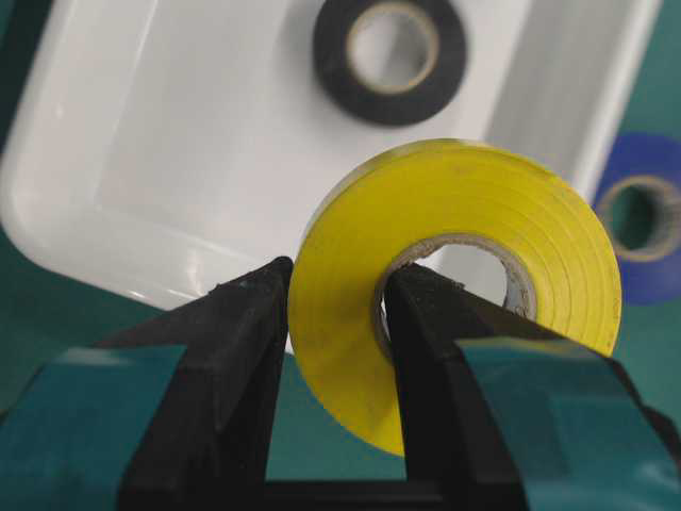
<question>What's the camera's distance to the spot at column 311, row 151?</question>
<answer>30.4 cm from the camera.</answer>
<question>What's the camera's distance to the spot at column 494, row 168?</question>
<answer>12.9 cm from the camera.</answer>
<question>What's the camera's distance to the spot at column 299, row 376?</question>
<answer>31.2 cm from the camera.</answer>
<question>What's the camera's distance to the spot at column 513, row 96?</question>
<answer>30.4 cm from the camera.</answer>
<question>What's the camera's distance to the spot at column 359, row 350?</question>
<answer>14.0 cm from the camera.</answer>
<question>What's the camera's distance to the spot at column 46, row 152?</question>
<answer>27.2 cm from the camera.</answer>
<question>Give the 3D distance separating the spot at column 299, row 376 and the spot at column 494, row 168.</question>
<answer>Roughly 20.3 cm in a straight line.</answer>
